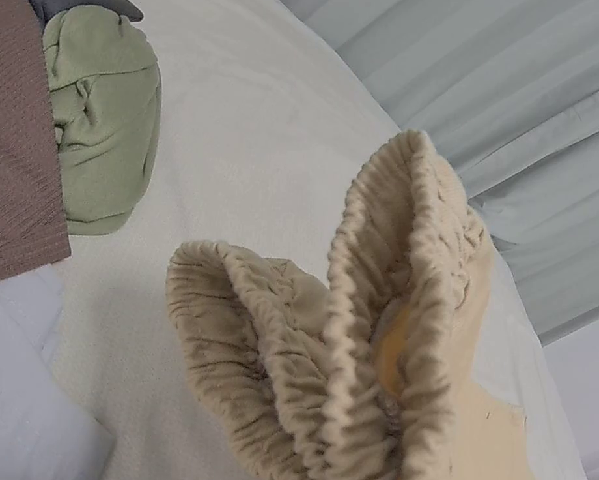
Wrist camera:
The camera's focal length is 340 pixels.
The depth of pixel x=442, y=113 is 110.8 cm.
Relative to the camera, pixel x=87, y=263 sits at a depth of 14.4 cm.
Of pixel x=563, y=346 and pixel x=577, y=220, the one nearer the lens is pixel x=577, y=220.
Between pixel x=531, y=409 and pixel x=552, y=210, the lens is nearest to pixel x=531, y=409.
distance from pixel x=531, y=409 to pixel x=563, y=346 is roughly 166.0 cm
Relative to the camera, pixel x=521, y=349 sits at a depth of 67.5 cm.
